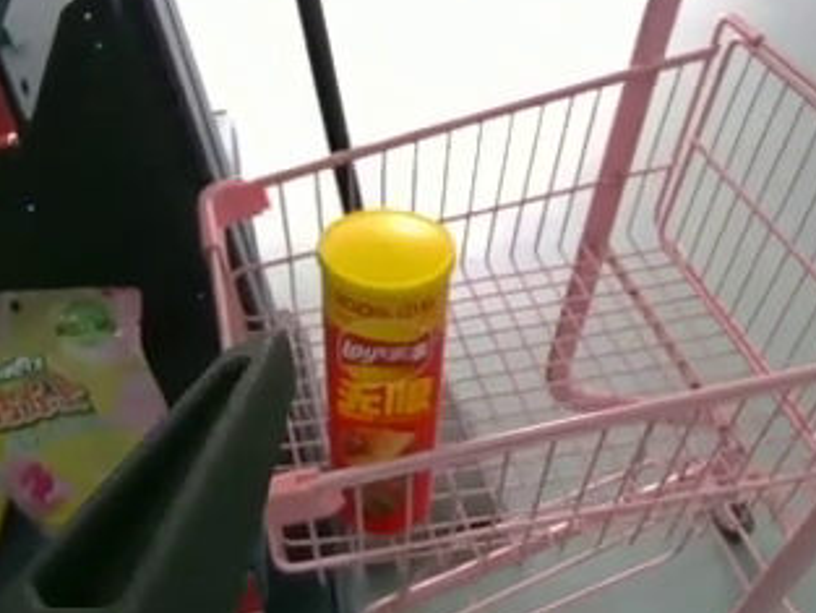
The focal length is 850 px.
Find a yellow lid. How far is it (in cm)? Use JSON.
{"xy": [387, 249], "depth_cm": 42.9}
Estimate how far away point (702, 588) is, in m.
1.244
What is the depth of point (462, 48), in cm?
243.0
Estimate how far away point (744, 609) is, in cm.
65.4
